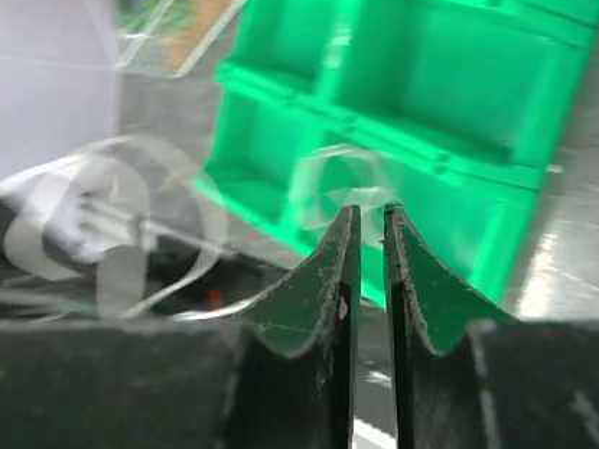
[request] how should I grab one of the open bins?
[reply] Pinch a thin rim, gently
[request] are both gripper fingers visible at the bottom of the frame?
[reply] Yes, both dark fingers show at the bottom edge.
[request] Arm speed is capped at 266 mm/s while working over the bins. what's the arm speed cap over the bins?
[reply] The arm speed cap is 266 mm/s.
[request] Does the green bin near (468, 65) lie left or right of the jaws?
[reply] Right
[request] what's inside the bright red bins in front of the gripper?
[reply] They're green, not red
